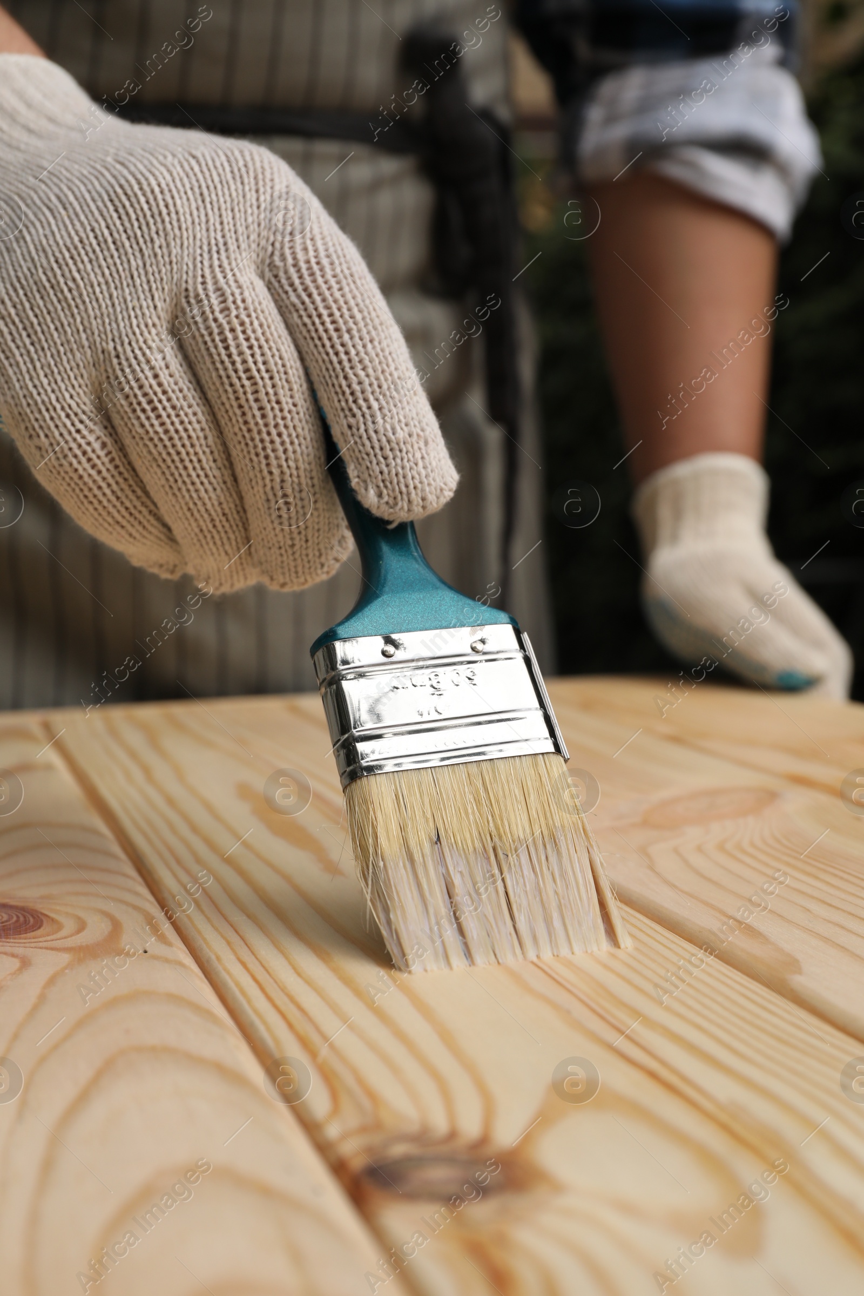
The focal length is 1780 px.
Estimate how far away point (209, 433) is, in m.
0.422
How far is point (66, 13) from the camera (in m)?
0.598
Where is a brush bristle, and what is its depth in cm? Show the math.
Position in the image: (481, 863)
Endpoints: (351, 827), (615, 902)
Size in the image = √((615 - 351)² + (902 - 827)²) = 274 px
Actual size ≈ 6.3 cm
Distance = focal length · actual size / size in the image = 1780 · 6.3 / 274 = 40.9 cm
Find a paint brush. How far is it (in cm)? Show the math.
Position in the image: (455, 770)
Endpoints: (326, 428), (521, 957)
Size in the image = √((521 - 326)² + (957 - 428)²) = 564 px
Actual size ≈ 13.0 cm
Distance = focal length · actual size / size in the image = 1780 · 13.0 / 564 = 41.0 cm
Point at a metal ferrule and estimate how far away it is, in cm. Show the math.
Position in the image: (433, 700)
Endpoints: (324, 703), (547, 697)
Size in the image = √((547 - 324)² + (703 - 697)²) = 223 px
Actual size ≈ 5.2 cm
Distance = focal length · actual size / size in the image = 1780 · 5.2 / 223 = 41.5 cm
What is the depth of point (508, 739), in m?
0.415
